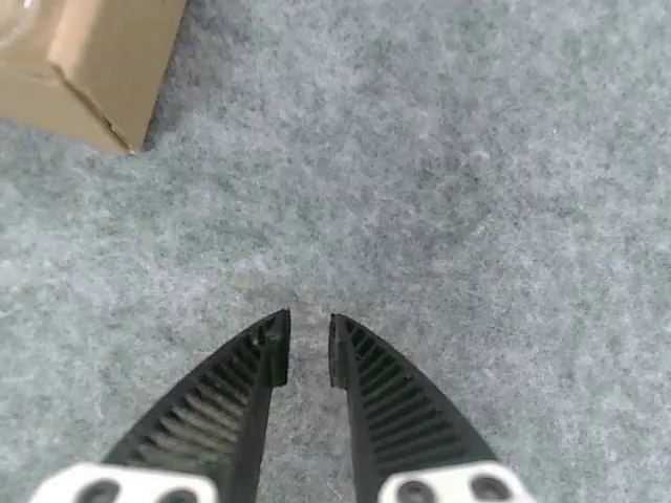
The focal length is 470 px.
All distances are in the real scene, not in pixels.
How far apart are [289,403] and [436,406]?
58mm

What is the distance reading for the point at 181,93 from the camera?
138 millimetres

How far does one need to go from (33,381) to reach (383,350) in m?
0.095

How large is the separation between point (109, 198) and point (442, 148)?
0.100 metres

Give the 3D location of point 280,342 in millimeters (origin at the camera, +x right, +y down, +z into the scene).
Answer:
(-15, 22, 113)

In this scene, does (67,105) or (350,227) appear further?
(350,227)

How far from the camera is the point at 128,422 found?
130mm

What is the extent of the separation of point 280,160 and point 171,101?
0.035 metres

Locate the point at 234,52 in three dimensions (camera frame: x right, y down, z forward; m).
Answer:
(-0.033, -0.059, 0.142)

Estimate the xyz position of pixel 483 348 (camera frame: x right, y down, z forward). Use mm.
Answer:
(44, 30, 148)

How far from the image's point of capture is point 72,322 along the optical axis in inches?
5.10

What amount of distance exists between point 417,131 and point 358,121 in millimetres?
19

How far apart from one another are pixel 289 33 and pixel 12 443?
0.139 m

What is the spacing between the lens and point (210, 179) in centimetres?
13.8

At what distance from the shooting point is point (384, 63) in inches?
5.86

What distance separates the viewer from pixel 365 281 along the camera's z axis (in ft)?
0.470

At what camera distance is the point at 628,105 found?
16.3 centimetres

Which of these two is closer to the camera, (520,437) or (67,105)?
(67,105)

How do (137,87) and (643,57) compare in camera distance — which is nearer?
(137,87)

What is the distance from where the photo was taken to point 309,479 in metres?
0.137

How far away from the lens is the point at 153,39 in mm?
121
